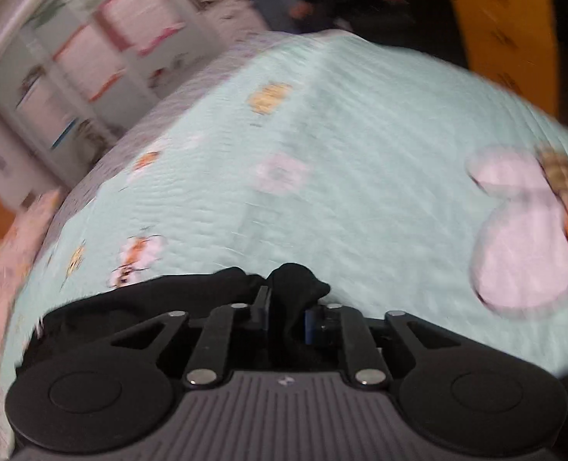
Q: How far is pixel (x=126, y=78) from where the picture was taken? Answer in centimetres. Tell me briefly.
A: About 202.9 cm.
Q: How far is the pale green quilt at (x=364, y=147) from where the picture was taken? Answer in centimetres. Tell me briefly.
A: About 23.1 cm.
Q: How far is pixel (x=488, y=30) from where the picture was taken? Answer in centimetres. Tell me briefly.
A: About 60.7 cm.
Q: How far is pixel (x=310, y=141) from where the picture was taken? Answer in centimetres. Tell me briefly.
A: About 27.8 cm.
Q: How far is pixel (x=493, y=317) from where the picture was taken? Answer in centimetres. Tell me briefly.
A: About 11.3 cm.
